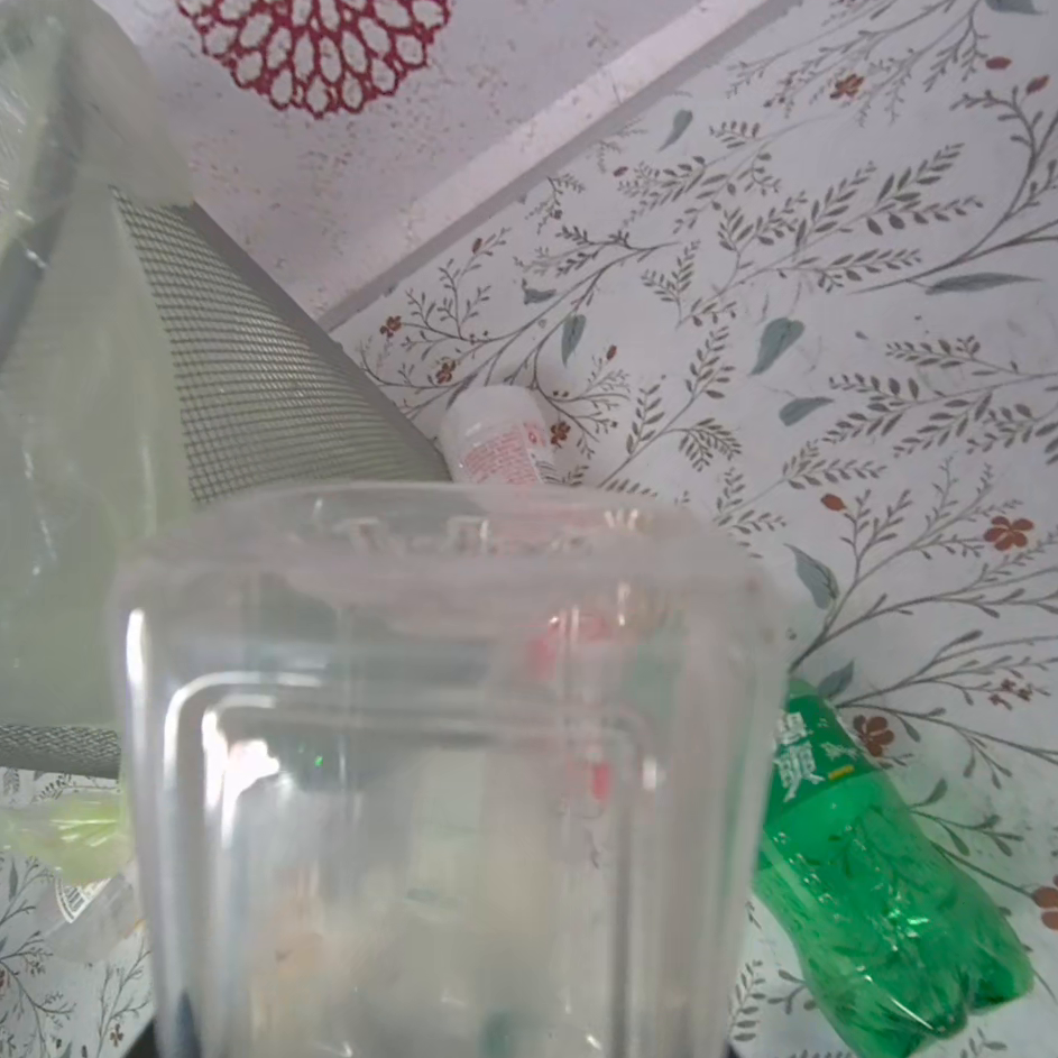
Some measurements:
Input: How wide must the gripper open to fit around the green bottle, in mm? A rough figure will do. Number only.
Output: 52
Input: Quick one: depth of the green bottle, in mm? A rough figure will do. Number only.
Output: 224
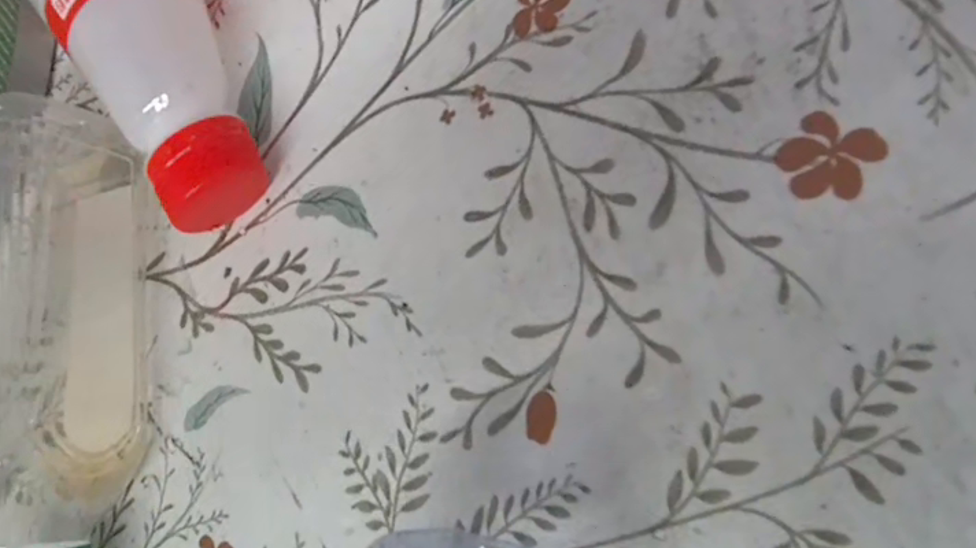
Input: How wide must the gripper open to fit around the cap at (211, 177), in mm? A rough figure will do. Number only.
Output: 29
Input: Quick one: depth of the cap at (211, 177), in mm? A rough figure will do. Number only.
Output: 246
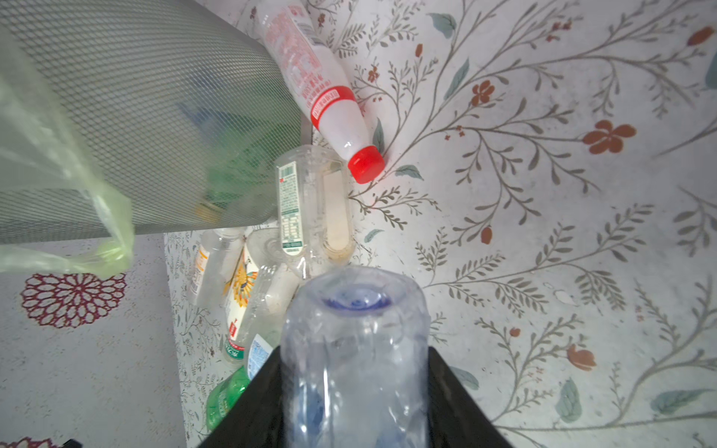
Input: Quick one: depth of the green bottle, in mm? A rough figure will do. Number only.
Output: 306
